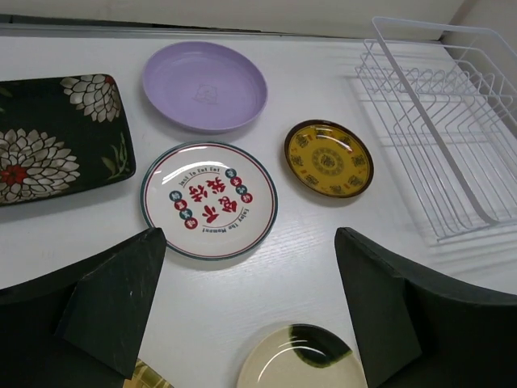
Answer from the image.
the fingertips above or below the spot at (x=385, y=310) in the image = above
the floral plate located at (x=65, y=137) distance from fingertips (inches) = 15.0
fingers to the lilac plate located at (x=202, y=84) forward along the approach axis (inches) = 15.6
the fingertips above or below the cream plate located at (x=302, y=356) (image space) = above
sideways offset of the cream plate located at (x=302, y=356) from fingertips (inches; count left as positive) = -2.1
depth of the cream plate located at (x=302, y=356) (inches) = 14.0
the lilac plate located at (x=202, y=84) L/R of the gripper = left
